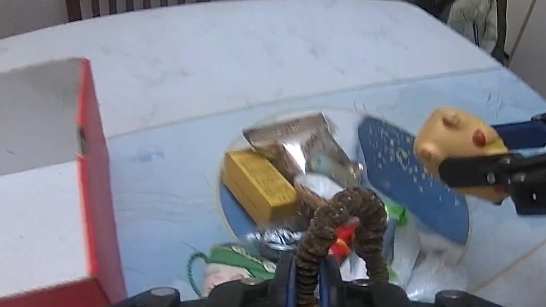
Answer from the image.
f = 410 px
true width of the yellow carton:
4.1 cm
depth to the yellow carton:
31.8 cm
